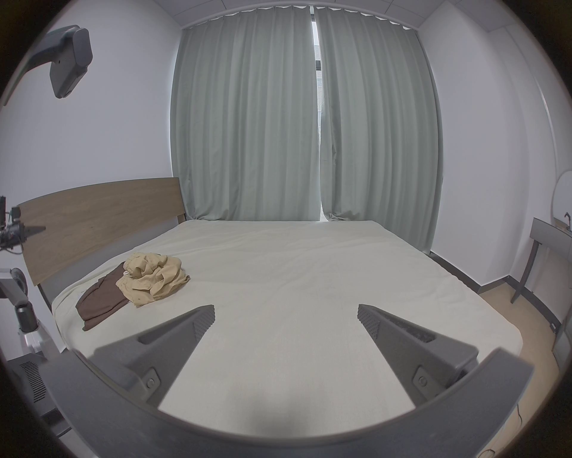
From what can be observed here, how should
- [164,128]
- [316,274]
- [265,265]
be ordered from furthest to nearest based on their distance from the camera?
[164,128]
[265,265]
[316,274]

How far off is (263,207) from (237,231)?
1.377 feet

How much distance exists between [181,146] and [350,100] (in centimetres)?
165.9

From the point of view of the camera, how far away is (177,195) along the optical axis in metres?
1.365

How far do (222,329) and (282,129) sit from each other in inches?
57.39

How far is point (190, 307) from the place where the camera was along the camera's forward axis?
429mm

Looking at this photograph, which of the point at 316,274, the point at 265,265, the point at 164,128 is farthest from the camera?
the point at 164,128

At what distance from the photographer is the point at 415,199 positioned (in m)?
1.249

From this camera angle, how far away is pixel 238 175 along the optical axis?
1416 mm

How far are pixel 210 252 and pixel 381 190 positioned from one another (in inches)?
59.74

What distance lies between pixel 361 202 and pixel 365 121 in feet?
2.440

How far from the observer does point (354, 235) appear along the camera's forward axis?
3.457 feet

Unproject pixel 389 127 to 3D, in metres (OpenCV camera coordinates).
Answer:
(0.969, -0.949, 1.109)

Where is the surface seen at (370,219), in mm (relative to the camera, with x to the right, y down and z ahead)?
(855, -108, 1441)

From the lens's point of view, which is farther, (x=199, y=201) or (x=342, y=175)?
(x=199, y=201)

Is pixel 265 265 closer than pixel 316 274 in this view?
No

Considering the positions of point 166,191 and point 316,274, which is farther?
point 166,191

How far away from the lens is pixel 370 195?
1379 mm

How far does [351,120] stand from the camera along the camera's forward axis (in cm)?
111.2

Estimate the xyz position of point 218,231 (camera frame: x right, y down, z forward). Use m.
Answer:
(-0.530, 0.017, 1.161)

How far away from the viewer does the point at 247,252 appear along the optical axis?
2.712 feet

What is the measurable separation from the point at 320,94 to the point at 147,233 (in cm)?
192.7

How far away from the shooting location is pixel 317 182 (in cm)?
136.6
